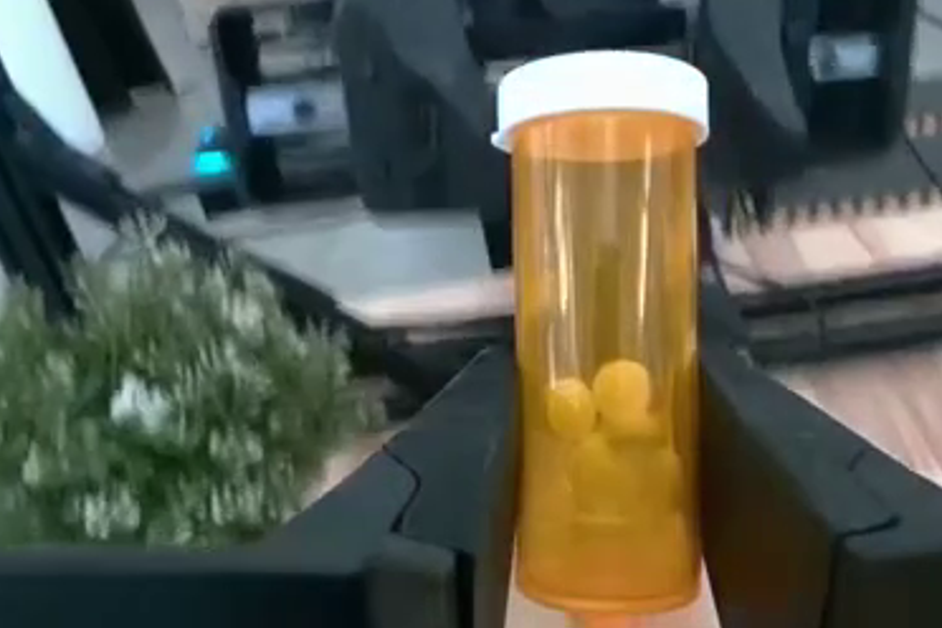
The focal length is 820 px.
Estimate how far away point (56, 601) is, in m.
0.04
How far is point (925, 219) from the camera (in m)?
0.66
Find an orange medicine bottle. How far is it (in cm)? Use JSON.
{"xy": [601, 110], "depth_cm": 9.3}
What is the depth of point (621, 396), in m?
0.09
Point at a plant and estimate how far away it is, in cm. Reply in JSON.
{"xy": [135, 424], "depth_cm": 29.5}
